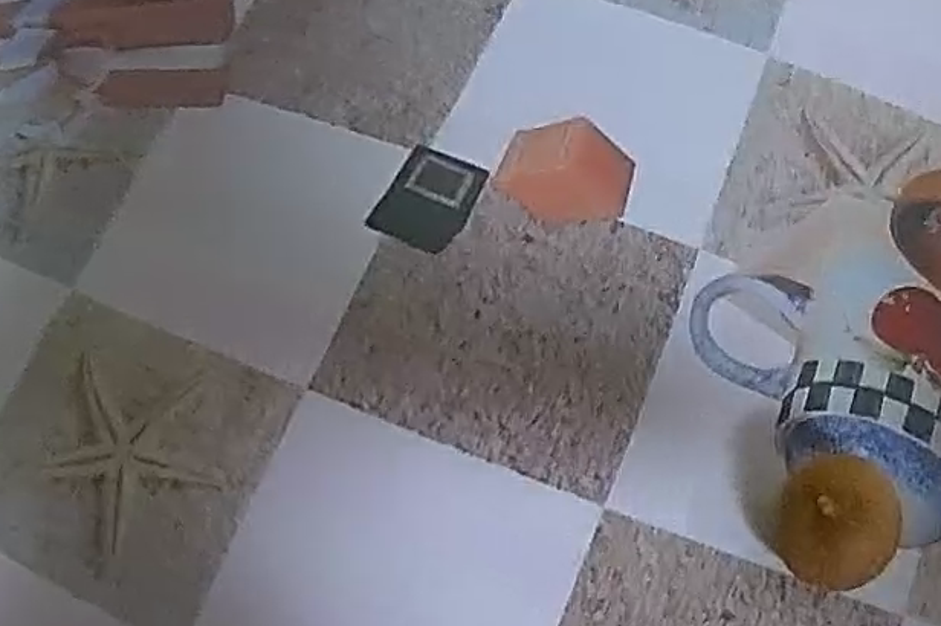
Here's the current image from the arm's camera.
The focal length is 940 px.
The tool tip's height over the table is 47mm.
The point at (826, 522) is 19mm above the table.
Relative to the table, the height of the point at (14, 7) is 0mm.
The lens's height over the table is 182mm.
